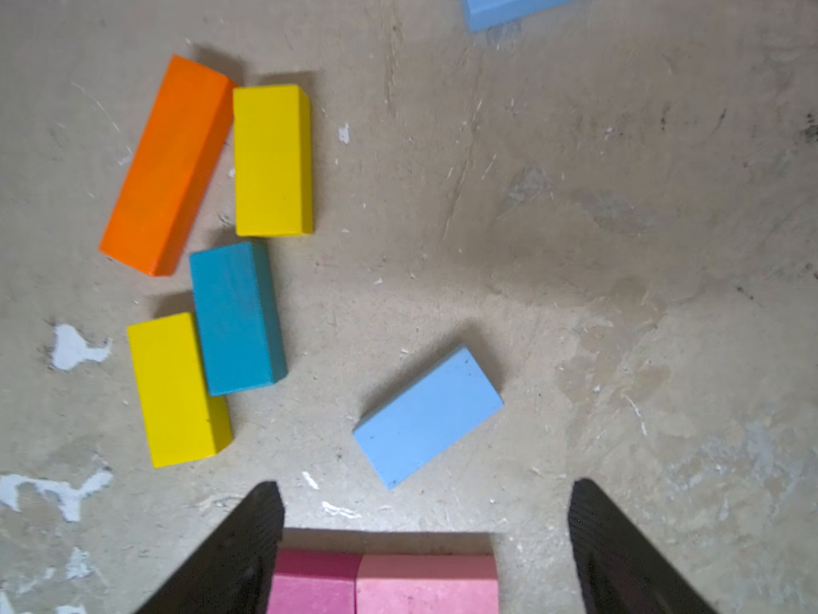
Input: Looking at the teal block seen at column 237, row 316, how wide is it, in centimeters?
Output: Close to 3.4 centimeters.
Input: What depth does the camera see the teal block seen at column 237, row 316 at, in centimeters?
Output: 17.2 centimeters, roughly.
